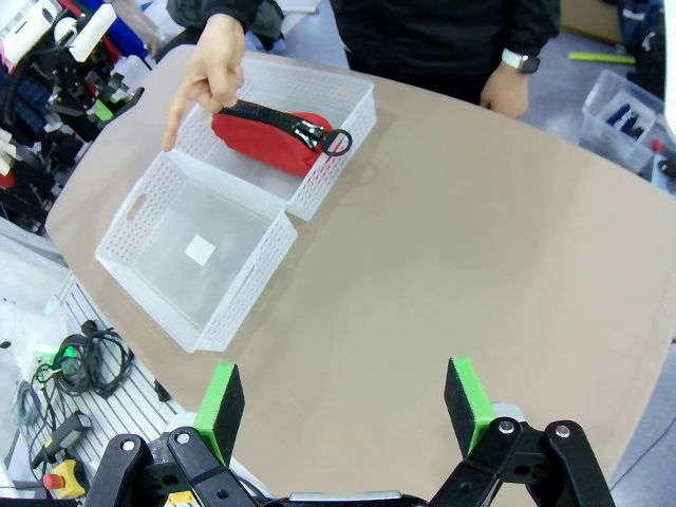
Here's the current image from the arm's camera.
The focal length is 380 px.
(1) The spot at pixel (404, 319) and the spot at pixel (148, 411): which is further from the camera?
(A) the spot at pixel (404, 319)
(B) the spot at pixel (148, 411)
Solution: (B)
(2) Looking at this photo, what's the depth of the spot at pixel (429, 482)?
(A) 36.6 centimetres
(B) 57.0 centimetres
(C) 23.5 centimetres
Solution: (A)
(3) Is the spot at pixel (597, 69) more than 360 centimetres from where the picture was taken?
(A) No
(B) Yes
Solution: (A)
